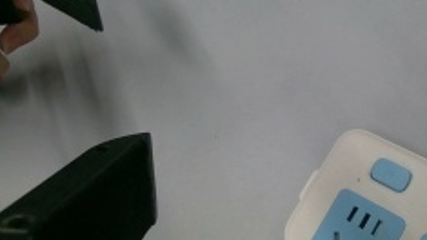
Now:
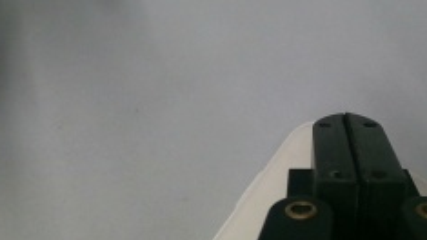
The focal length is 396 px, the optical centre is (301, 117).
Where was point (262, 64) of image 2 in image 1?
[307, 96]
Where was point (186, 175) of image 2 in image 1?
[259, 179]
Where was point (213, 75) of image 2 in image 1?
[271, 107]
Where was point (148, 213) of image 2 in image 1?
[233, 208]
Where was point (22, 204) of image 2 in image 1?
hidden
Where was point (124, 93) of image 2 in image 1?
[205, 124]
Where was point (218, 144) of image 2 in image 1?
[281, 155]
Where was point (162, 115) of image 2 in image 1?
[236, 138]
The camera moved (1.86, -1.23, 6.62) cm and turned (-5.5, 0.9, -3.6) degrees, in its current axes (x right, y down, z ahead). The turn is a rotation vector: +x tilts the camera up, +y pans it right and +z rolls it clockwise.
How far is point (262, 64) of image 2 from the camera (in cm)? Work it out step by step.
In image 1: (307, 96)
Lens distortion: small
Corrected for the turn = (307, 96) rotated by (5.5, -0.9, 3.6) degrees = (303, 58)
Parallax in x = 303 - 262 = 41 px
Pixels from centre = 303 - 301 = 2 px
Depth = (focal length * move right - pixels from centre * move ahead) / parallax = (396 * 1.86 - 2 * 6.62) / 41 = (736.56 - 13.24) / 41 = 723.32 / 41 = 17.6 cm
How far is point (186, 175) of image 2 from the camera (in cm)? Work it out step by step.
In image 1: (259, 179)
Lens distortion: small
Corrected for the turn = (259, 179) rotated by (5.5, -0.9, 3.6) degrees = (251, 138)
Parallax in x = 251 - 186 = 65 px
Pixels from centre = 251 - 301 = -50 px
Depth = (focal length * move right - pixels from centre * move ahead) / parallax = (396 * 1.86 - (-50) * 6.62) / 65 = (736.56 - (-331)) / 65 = 1067.56 / 65 = 16.4 cm
